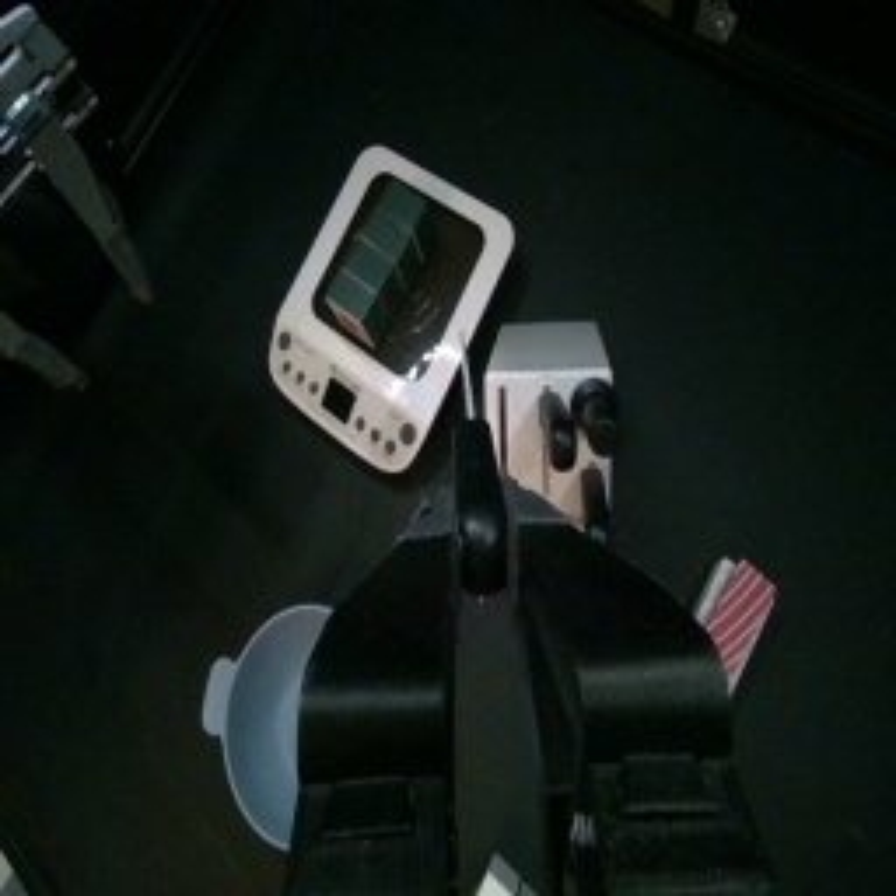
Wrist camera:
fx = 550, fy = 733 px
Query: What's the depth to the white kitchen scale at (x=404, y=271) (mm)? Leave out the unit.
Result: 361
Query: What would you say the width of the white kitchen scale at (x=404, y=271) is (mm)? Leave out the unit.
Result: 126
